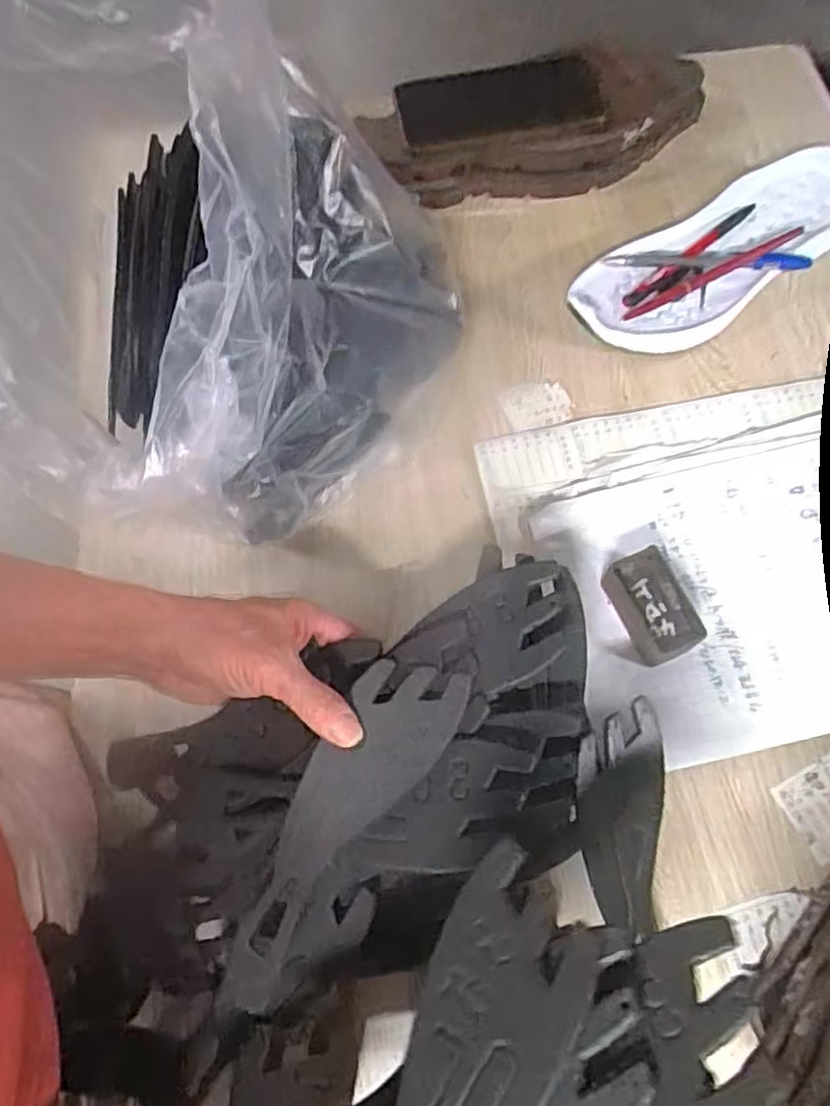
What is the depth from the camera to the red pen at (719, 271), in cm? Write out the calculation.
Edges: (623, 313), (803, 231)
Real size parallel to the image plane ≈ 15.1 cm
Size in pixels = √((803 - 623)² + (313 - 231)²) = 198 px
Focal length ≈ 720 px
Depth = focal length × real size / size in pixels = 720 × 15.1 / 198 = 54.9 cm
